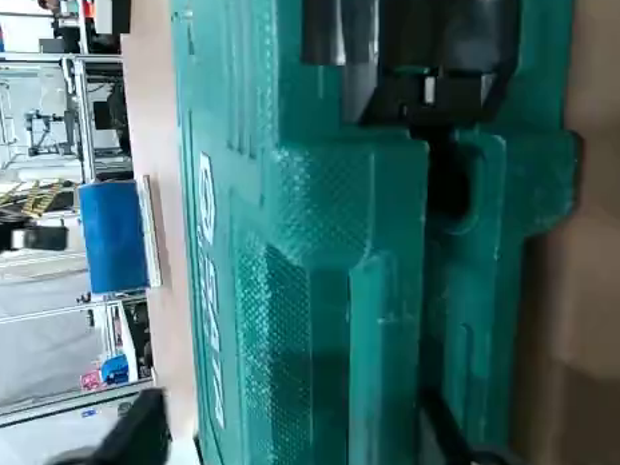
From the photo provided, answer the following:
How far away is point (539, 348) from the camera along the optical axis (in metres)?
0.183

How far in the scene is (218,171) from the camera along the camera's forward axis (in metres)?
0.202

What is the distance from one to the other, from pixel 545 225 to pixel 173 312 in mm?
930

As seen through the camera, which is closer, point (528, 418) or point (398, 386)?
point (398, 386)

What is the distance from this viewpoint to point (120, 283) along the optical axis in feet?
3.580

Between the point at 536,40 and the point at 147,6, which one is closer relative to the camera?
the point at 536,40

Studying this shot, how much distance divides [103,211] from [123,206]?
0.042m

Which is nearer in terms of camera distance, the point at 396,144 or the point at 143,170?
the point at 396,144

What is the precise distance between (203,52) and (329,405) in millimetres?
147

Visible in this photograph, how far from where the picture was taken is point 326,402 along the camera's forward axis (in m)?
0.185

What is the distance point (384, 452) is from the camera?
0.151m

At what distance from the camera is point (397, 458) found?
153mm

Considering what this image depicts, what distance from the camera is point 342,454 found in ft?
0.624

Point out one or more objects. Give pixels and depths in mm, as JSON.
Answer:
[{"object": "black latch", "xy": [428, 23], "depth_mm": 123}]

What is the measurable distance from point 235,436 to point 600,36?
7.83 inches

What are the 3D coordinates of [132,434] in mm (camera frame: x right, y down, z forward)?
(-40, 46, 119)

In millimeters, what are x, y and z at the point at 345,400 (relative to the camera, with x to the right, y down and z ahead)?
(13, 59, 185)

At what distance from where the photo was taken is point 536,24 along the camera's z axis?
142mm
